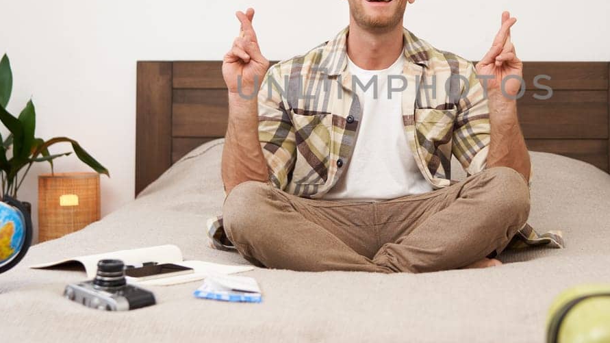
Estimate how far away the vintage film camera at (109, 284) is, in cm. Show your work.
Opposite edges: (64, 295), (154, 295)
True size across the line of sight ≈ 14.1 cm
Apparent size = 154 − 64 = 90 px
Focal length ≈ 840 px
Depth = focal length × true size / apparent size = 840 × 14.1 / 90 = 131.6 cm
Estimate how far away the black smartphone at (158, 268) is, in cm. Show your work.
Opposite edges: (127, 275), (188, 267)
True size across the line of sight ≈ 11.0 cm
Apparent size = √((188 − 127)² + (275 − 267)²) = 62 px
Depth = focal length × true size / apparent size = 840 × 11.0 / 62 = 149.0 cm
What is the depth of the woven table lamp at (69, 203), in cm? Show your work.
Opposite edges: (60, 172), (60, 237)
True size across the line of sight ≈ 20.8 cm
Apparent size = 237 − 172 = 65 px
Depth = focal length × true size / apparent size = 840 × 20.8 / 65 = 268.8 cm
